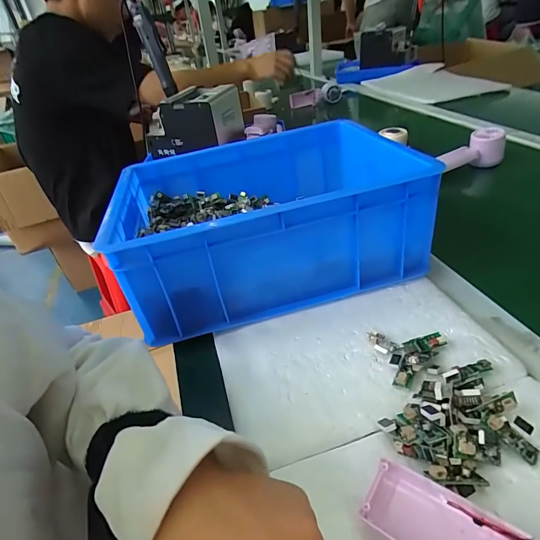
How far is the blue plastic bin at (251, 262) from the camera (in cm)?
45.9
